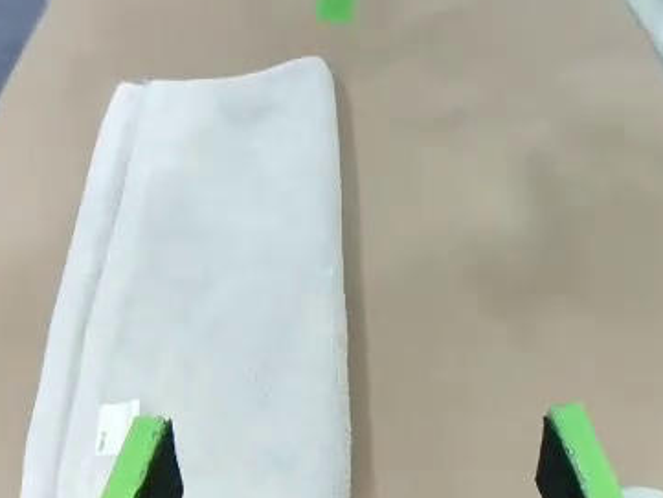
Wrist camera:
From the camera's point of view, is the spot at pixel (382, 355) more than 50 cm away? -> No
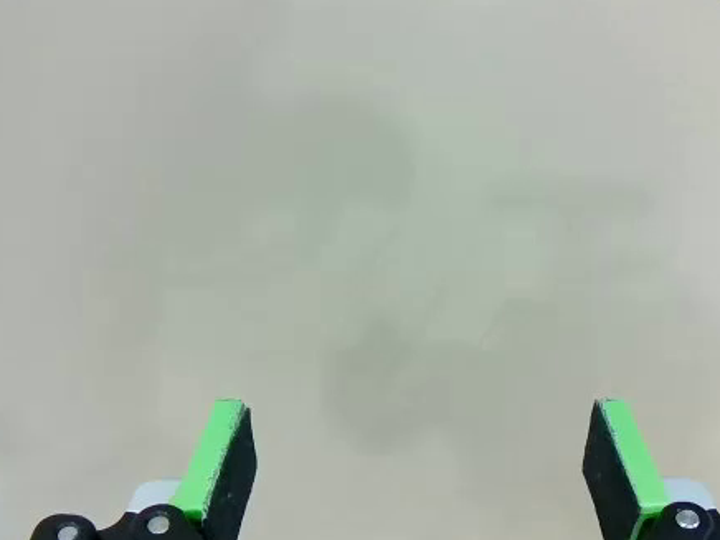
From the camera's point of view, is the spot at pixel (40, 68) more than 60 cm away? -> No
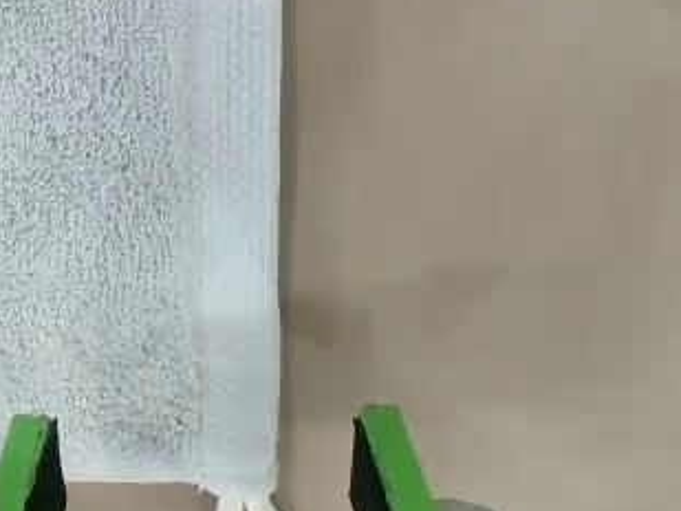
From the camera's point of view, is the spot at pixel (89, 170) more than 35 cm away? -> No
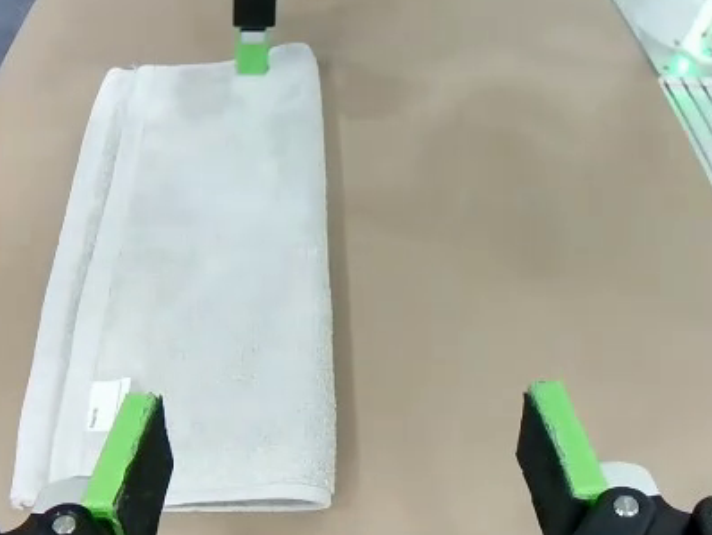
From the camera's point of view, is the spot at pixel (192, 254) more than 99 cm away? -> No
